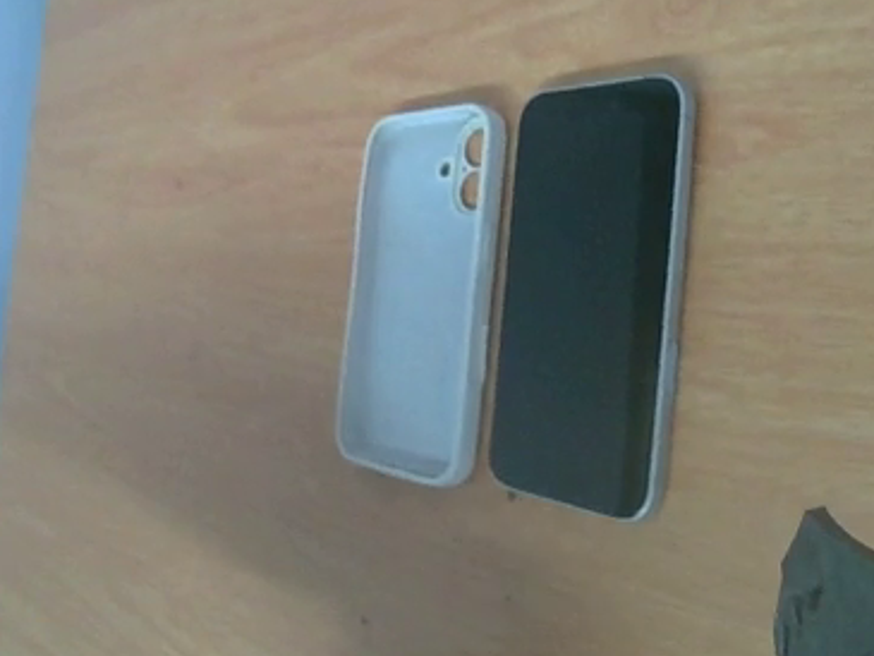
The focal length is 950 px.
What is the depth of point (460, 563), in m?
0.362
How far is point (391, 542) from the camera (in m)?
0.393
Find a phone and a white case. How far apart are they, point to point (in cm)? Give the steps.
Phone: at (604, 149), depth ≈ 32.4 cm
White case: at (420, 310), depth ≈ 39.2 cm
Gap across the image ≈ 8.2 cm
Depth gap = 39.2 - 32.4 = 6.8 cm
Distance = sqrt(gap across the image^2 + depth gap^2) = sqrt(8.2^2 + 6.8^2) = 10.7 cm
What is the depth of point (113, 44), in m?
0.675
